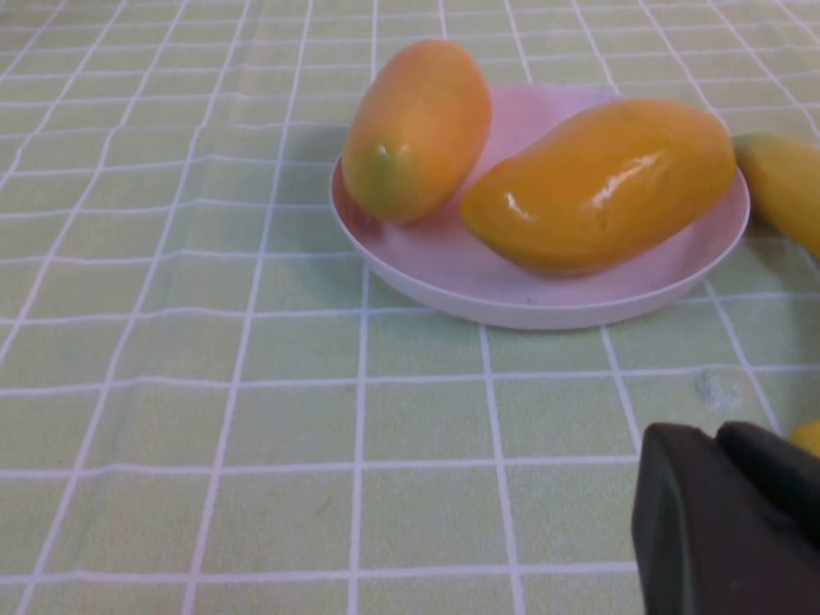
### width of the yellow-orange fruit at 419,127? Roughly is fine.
56mm

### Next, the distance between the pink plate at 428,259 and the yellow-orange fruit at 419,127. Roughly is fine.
58mm

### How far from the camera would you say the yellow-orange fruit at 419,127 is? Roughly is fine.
320mm

